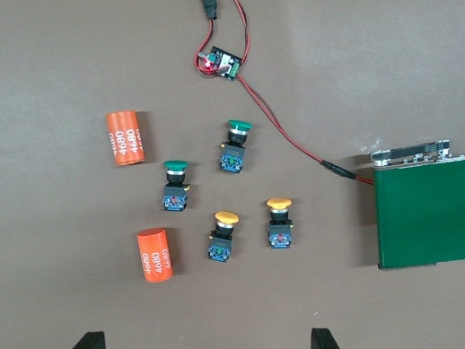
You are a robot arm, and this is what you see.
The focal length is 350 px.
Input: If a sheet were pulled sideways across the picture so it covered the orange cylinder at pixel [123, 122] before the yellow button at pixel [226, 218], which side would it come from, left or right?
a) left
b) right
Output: a) left
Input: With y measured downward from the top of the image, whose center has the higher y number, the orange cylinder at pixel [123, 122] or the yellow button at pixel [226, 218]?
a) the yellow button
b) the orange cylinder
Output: a) the yellow button
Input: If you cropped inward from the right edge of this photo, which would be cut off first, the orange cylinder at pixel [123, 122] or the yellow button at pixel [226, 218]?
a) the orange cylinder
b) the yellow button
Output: b) the yellow button
